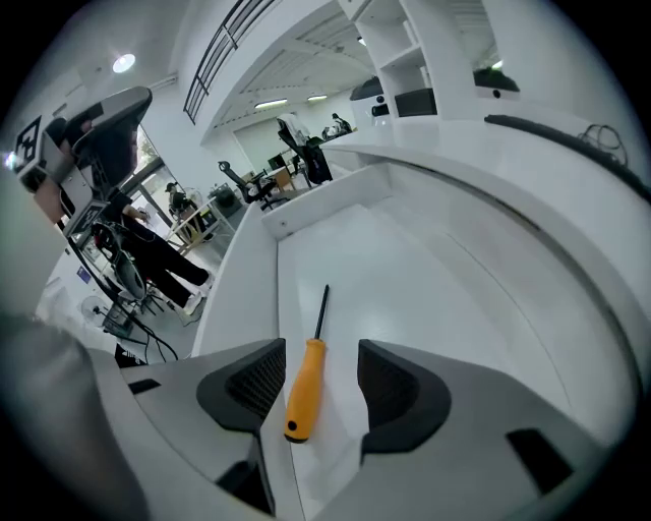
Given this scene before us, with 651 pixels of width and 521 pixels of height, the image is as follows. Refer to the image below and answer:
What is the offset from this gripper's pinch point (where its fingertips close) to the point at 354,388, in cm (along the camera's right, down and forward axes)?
(3.7, 6.2, 0.9)

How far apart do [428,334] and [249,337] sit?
0.588 ft

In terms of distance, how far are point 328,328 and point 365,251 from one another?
11.8cm

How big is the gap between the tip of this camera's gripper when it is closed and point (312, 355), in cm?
5.5

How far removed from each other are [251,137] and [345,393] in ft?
20.455

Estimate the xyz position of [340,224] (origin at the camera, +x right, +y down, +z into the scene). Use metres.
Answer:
(0.035, -0.071, 0.283)

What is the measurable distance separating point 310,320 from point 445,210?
0.229m

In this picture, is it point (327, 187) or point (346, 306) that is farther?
point (327, 187)

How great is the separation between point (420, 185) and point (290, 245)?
0.831 feet

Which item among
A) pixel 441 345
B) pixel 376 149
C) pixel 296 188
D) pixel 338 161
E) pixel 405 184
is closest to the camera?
pixel 441 345

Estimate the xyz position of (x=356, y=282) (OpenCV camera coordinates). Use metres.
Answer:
(0.044, 0.026, 0.190)

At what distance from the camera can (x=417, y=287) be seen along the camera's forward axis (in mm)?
154

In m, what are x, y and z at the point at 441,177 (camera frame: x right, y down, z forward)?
(0.150, -0.106, 0.148)

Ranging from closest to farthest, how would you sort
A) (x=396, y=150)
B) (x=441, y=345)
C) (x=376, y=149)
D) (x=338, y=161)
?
(x=441, y=345) < (x=396, y=150) < (x=376, y=149) < (x=338, y=161)

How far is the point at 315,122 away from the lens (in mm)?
4294

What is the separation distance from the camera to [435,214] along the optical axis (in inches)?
7.56

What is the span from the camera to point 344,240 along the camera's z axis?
249 millimetres

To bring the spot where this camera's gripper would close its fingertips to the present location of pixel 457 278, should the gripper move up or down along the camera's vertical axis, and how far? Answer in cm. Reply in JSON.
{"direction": "up", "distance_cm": 3.5}

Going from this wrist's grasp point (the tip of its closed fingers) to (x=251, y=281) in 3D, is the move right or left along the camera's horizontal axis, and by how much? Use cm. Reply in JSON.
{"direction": "left", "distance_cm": 8.6}

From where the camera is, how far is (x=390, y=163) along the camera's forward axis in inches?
9.71

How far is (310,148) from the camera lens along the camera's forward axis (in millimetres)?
1400

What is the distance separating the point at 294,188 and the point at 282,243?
3447 mm

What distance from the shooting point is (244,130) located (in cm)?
378.5

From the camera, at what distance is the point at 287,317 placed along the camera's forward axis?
193mm

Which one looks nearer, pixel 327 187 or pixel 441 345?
pixel 441 345

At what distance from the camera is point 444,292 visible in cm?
13.8

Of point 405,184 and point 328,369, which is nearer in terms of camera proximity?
point 328,369
